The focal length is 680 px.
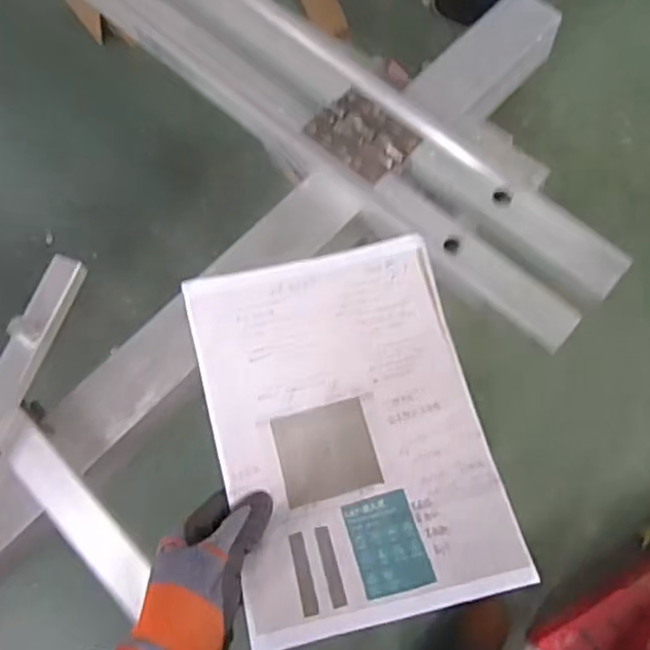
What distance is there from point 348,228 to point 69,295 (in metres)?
0.401

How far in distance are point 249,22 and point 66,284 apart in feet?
1.820

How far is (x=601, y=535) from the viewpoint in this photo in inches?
53.26

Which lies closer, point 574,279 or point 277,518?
point 277,518

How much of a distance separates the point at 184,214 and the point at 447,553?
52.67 inches

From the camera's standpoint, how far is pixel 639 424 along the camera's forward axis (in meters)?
1.392

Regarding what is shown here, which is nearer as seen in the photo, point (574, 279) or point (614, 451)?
point (574, 279)

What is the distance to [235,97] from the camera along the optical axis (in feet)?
3.541

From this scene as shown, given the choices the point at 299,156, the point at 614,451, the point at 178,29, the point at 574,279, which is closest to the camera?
the point at 574,279

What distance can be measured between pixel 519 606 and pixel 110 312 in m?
1.093

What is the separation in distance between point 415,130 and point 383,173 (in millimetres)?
89

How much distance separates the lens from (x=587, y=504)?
135.8 cm

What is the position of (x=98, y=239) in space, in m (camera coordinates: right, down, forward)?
(-0.532, -0.201, 1.611)

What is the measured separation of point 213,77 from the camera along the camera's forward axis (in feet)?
3.606

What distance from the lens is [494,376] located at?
4.499 ft

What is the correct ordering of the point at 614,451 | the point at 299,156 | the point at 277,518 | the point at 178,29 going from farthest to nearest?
the point at 614,451 > the point at 178,29 > the point at 299,156 > the point at 277,518

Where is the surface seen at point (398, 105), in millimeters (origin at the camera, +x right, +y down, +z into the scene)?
(115, -341, 1041)

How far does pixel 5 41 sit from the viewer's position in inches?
63.16

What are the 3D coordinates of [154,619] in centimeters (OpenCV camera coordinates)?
(-11.2, 19.5, 45.8)

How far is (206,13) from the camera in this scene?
115.7 centimetres

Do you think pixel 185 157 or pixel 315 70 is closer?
pixel 315 70

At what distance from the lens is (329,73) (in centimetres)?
107.1

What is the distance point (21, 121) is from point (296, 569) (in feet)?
4.475
